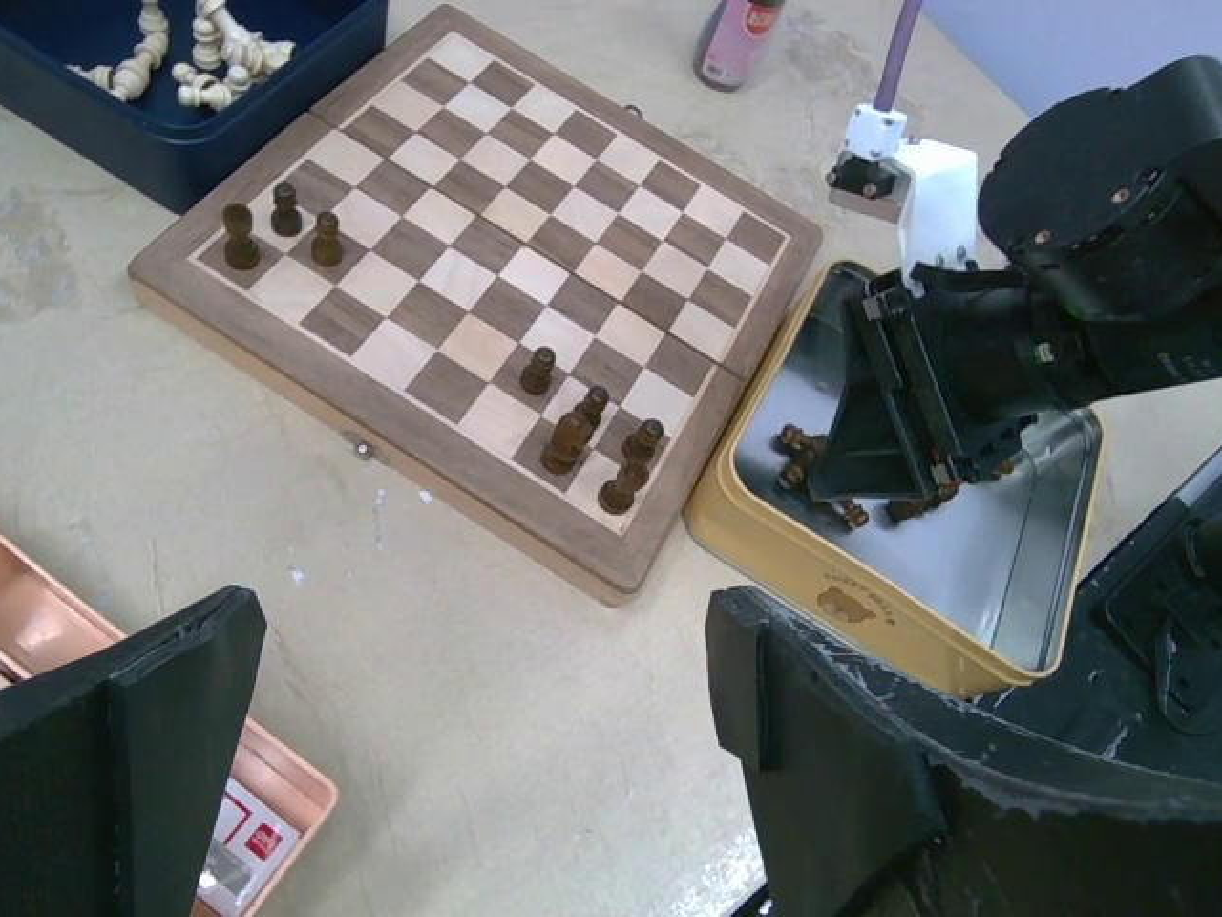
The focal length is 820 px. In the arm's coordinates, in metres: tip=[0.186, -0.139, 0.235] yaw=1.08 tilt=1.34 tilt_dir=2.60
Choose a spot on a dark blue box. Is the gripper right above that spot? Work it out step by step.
Dark blue box: pixel (168, 148)
Spot straight below the gripper: (396, 779)
Error right in the image ≈ -0.137 m
Error up in the image ≈ 0.275 m
Image right, in the arm's axes = (cos(yaw), sin(yaw)) = (cos(1.08), sin(1.08)) = (0.471, 0.882)
Image up, in the arm's axes = (-sin(yaw), cos(yaw)) = (-0.882, 0.471)
Move = error right · image right + error up · image up = -0.137 · (0.471, 0.882) + 0.275 · (-0.882, 0.471) = (-0.307, 0.009) m
Target = tip + move = (0.186, -0.139) + (-0.307, 0.009) = (-0.121, -0.130) m
Length of the move = √((-0.307)² + 0.009²) = 0.307 m
Lined up (within 0.02 m)? 0.307 ≥ 0.02, so no
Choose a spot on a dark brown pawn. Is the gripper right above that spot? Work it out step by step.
Dark brown pawn: pixel (285, 205)
Spot straight below the gripper: (396, 779)
Error right in the image ≈ -0.079 m
Error up in the image ≈ 0.255 m
Image right, in the arm's axes = (cos(yaw), sin(yaw)) = (cos(1.08), sin(1.08)) = (0.471, 0.882)
Image up, in the arm's axes = (-sin(yaw), cos(yaw)) = (-0.882, 0.471)
Move = error right · image right + error up · image up = -0.079 · (0.471, 0.882) + 0.255 · (-0.882, 0.471) = (-0.262, 0.050) m
Target = tip + move = (0.186, -0.139) + (-0.262, 0.050) = (-0.076, -0.089) m
Length of the move = √((-0.262)² + 0.050²) = 0.267 m
Lined up (within 0.02 m)? 0.267 ≥ 0.02, so no
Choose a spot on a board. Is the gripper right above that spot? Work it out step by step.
Board: pixel (545, 230)
Spot straight below the gripper: (396, 779)
Error right in the image ≈ 0.057 m
Error up in the image ≈ 0.288 m
Image right, in the arm's axes = (cos(yaw), sin(yaw)) = (cos(1.08), sin(1.08)) = (0.471, 0.882)
Image up, in the arm's axes = (-sin(yaw), cos(yaw)) = (-0.882, 0.471)
Move = error right · image right + error up · image up = 0.057 · (0.471, 0.882) + 0.288 · (-0.882, 0.471) = (-0.227, 0.186) m
Target = tip + move = (0.186, -0.139) + (-0.227, 0.186) = (-0.041, 0.047) m
Length of the move = √((-0.227)² + 0.186²) = 0.293 m
Lined up (within 0.02 m)? 0.293 ≥ 0.02, so no
